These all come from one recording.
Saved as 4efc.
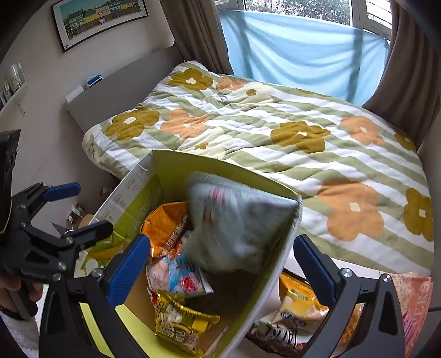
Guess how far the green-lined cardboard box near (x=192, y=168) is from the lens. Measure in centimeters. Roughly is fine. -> 25
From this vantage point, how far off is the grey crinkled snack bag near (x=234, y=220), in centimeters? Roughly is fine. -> 17
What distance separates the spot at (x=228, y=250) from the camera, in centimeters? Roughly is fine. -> 18
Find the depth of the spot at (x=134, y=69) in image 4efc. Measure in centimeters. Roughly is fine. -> 88
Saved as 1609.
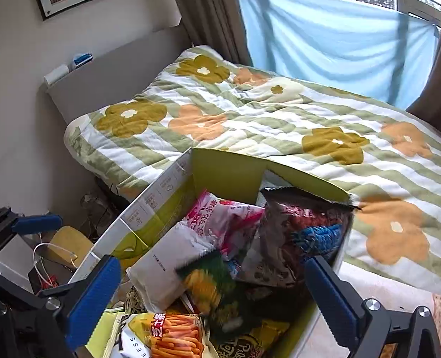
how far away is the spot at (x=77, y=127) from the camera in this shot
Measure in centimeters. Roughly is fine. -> 85
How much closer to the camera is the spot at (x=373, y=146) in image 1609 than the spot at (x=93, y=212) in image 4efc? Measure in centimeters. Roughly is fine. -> 32
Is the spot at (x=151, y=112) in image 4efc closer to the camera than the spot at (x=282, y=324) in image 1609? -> No.
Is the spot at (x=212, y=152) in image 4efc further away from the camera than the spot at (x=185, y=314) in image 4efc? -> Yes.
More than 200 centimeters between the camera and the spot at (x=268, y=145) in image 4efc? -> No.
